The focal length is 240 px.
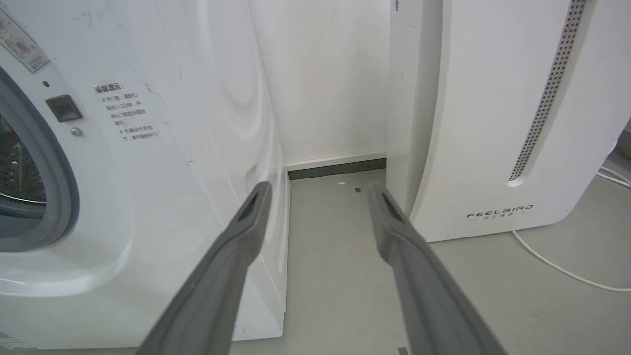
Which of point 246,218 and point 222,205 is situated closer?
point 246,218

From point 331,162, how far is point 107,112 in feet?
2.219

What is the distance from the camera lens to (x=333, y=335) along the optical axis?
473 millimetres

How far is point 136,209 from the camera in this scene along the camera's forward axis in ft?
0.804

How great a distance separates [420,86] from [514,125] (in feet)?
0.539

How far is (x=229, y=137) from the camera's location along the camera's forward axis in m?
0.320

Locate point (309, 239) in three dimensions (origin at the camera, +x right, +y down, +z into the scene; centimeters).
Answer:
(-1.8, 16.9, 66.1)

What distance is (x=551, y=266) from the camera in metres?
0.511

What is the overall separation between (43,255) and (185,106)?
1.076ft

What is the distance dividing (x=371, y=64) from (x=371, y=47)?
4.0 centimetres

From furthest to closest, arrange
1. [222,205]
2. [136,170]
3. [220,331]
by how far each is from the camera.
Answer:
[222,205] > [136,170] > [220,331]

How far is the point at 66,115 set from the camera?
0.204 m

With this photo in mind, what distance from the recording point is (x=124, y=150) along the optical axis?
0.676 ft

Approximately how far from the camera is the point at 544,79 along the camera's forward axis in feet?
1.108

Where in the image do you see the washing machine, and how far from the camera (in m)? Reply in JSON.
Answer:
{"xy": [148, 148], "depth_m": 0.206}

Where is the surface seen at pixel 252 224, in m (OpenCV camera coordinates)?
(-0.022, 0.016, 0.083)

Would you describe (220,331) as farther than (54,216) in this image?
No

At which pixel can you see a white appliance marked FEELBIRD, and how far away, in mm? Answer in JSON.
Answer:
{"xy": [499, 122], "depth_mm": 380}

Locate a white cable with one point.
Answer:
(567,271)

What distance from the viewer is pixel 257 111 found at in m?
0.494
